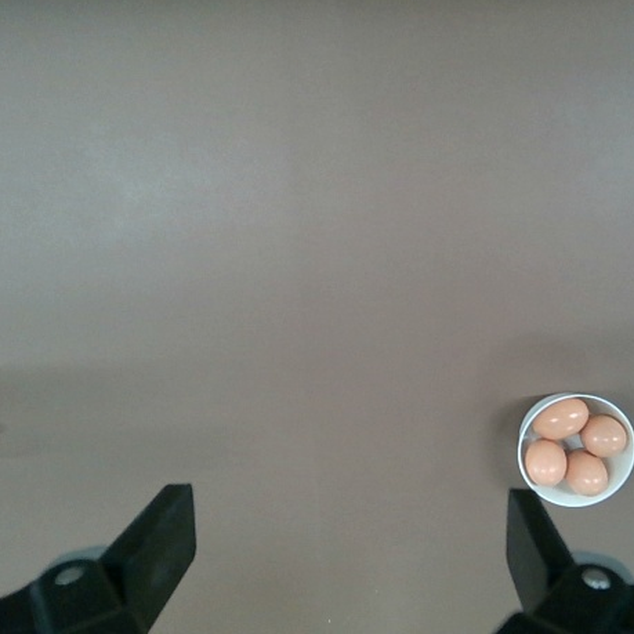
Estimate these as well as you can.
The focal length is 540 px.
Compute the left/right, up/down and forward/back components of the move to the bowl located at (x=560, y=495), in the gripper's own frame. right by 18.9 centimetres, down by 18.0 centimetres and forward by 36.3 centimetres
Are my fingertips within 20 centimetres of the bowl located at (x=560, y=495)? nope
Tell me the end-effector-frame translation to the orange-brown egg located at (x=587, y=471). right by 21.2 centimetres, down by 15.0 centimetres and forward by 35.2 centimetres
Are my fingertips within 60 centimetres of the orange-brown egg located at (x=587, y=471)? yep
